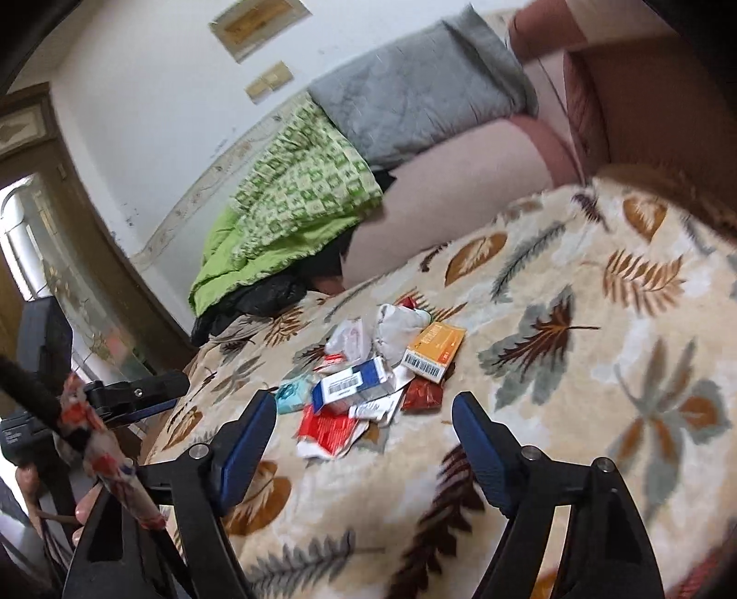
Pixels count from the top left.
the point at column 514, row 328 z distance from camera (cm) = 31
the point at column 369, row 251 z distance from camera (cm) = 68
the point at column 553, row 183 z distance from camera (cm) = 52
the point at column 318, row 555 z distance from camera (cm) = 21
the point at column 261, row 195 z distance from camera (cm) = 80
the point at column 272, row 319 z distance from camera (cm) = 76
